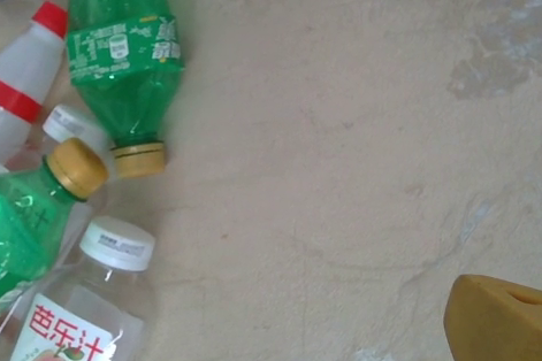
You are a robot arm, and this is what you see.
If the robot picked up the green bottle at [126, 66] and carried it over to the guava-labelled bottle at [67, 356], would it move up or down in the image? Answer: down
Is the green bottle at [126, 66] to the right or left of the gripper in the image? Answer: left
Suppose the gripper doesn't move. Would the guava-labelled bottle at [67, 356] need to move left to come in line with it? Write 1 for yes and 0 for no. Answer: 0
